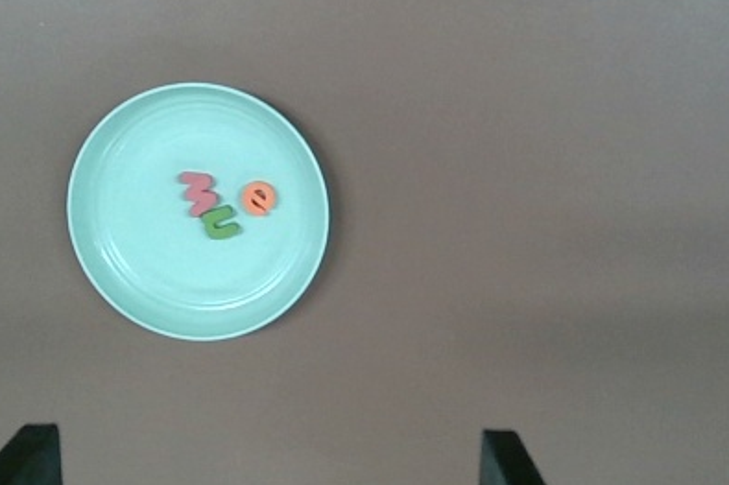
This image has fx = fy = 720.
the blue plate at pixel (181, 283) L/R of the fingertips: left
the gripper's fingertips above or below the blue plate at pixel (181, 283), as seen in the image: below
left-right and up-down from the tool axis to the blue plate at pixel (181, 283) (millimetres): left: 98, down: 64
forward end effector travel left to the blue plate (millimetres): 400
